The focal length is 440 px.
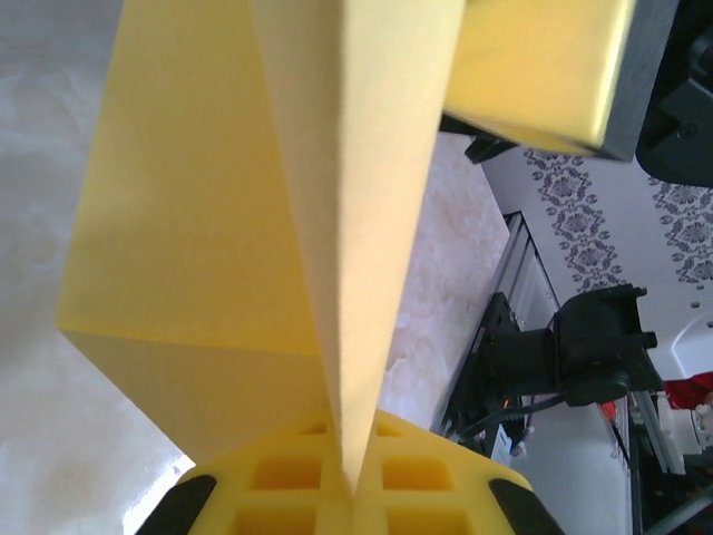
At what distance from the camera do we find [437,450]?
72mm

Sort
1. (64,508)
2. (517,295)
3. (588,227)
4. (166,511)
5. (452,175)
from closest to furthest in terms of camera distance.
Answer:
(166,511), (64,508), (452,175), (517,295), (588,227)

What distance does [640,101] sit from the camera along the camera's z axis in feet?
0.326

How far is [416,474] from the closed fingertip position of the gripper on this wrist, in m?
0.025

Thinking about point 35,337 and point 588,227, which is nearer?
point 35,337

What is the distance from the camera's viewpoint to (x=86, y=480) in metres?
0.160

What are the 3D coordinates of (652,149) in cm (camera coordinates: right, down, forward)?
(13.8, -5.5, 19.8)

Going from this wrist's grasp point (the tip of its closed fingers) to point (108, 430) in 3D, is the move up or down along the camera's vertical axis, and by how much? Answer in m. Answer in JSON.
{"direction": "down", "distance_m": 0.028}

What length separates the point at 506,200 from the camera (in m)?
0.672

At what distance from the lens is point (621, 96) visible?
87mm

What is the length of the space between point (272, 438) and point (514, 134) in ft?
0.256

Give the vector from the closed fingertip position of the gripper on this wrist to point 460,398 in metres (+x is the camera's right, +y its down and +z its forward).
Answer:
(0.095, 0.075, 0.282)

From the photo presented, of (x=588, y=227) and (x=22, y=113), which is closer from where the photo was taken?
(x=22, y=113)

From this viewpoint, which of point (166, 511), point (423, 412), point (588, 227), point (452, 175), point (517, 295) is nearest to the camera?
point (166, 511)

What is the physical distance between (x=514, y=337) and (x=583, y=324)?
6.8 cm

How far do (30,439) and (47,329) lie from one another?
0.127 feet

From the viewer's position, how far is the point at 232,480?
0.205ft

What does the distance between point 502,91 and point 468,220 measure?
43.9cm

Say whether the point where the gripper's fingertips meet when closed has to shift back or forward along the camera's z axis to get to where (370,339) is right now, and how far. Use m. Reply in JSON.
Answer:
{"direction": "back", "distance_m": 0.037}

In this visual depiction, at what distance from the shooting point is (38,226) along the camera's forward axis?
0.168m

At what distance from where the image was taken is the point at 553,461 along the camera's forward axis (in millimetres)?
535

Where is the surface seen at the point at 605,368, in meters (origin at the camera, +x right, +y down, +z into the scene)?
(0.205, 0.078, 0.347)

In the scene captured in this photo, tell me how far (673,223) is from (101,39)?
2.223 feet

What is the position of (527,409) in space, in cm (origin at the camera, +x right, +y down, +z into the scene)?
(16.3, 12.6, 39.9)

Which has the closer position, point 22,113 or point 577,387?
point 22,113

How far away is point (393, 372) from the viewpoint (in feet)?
1.067

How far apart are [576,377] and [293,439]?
355 millimetres
